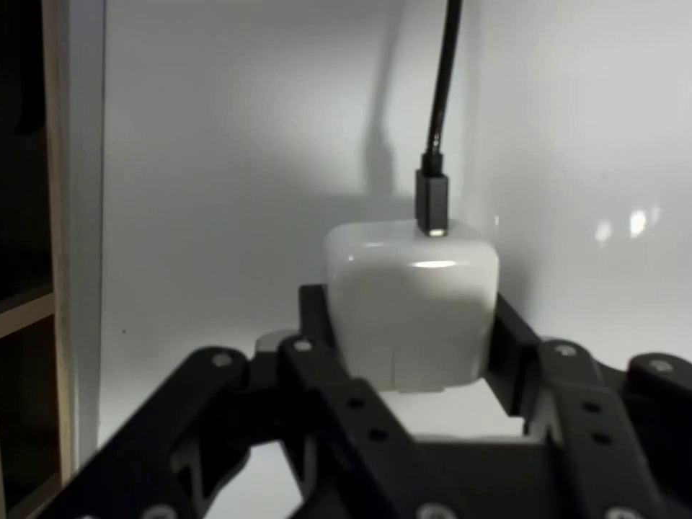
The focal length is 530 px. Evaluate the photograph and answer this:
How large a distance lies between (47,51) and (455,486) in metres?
0.212

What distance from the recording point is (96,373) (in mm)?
249

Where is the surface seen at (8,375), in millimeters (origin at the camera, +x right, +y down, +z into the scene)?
(-856, 296, 1287)

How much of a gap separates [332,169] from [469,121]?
1.91 inches

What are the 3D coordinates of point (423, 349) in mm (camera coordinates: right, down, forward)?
(22, 26, 153)

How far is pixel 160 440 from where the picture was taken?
0.090 meters

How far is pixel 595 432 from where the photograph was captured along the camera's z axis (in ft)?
0.304

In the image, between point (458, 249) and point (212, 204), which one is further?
point (212, 204)

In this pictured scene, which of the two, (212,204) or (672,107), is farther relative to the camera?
(212,204)

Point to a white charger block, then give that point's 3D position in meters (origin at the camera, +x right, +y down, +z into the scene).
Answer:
(413,288), at (0.018, 0.008, 0.147)

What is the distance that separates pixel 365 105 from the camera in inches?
7.00

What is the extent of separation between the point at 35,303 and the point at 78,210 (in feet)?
2.879

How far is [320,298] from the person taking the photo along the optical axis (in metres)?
0.154

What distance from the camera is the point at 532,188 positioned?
0.553 feet

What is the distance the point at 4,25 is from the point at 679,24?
0.264 metres

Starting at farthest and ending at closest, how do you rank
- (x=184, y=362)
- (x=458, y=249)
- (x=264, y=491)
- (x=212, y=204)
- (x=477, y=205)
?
(x=264, y=491) → (x=212, y=204) → (x=477, y=205) → (x=458, y=249) → (x=184, y=362)

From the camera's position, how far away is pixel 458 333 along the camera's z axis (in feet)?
0.498

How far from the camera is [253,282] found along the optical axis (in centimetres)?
21.0
